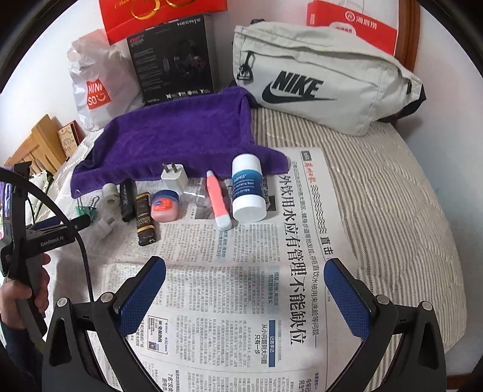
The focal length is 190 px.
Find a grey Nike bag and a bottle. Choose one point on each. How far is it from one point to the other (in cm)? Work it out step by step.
Grey Nike bag: at (319, 81), depth ~ 25.1 cm
Bottle: at (247, 188), depth ~ 19.5 cm
Gap in the image plane ~ 23.5 cm
Depth gap = 25.1 - 19.5 = 5.6 cm
Total distance = sqrt(gap in the image plane**2 + depth gap**2) = sqrt(23.5**2 + 5.6**2) = 24.2 cm
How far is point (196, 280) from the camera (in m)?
0.17
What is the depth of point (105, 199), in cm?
21.4
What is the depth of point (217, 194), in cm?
22.1
